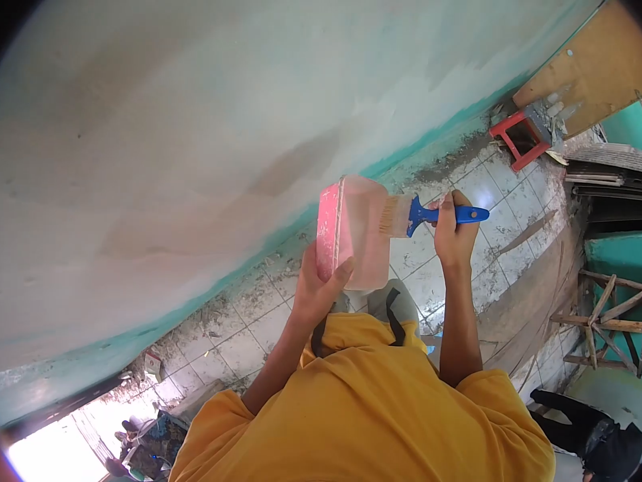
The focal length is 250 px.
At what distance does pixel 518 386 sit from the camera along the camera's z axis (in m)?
1.188

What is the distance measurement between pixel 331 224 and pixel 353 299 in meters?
0.997

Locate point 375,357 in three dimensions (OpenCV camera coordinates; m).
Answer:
(0.079, 0.170, 0.327)

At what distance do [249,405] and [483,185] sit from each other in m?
1.602

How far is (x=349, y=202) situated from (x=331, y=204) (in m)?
0.076

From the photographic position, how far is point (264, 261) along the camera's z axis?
54.65 inches

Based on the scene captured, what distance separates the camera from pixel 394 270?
132.6cm

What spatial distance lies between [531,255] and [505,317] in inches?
17.96

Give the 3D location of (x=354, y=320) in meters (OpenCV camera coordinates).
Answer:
(0.075, 0.181, 0.543)

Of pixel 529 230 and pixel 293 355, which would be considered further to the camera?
pixel 529 230

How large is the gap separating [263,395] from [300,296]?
0.576 feet

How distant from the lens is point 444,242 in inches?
12.21

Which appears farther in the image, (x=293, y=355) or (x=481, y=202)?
(x=481, y=202)

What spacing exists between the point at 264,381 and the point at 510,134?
200.5cm

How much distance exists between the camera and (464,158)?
1.301 meters

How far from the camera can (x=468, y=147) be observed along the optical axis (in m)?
1.293

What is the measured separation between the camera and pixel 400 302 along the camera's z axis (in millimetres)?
642

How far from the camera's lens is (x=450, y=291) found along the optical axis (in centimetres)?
33.7

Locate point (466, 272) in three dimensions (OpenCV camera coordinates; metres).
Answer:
(0.218, 0.045, 0.322)

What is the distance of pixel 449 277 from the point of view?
331 mm
